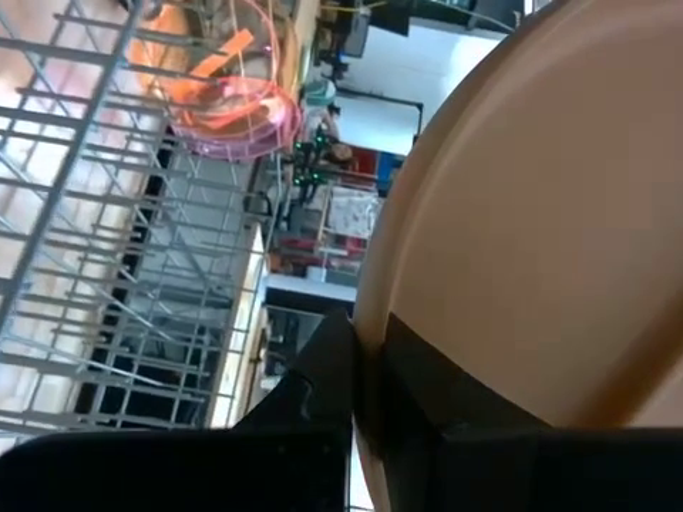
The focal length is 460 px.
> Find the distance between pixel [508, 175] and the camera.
12.2cm
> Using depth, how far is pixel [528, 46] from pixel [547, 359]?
9.5cm
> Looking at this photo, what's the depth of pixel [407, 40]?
423.4cm
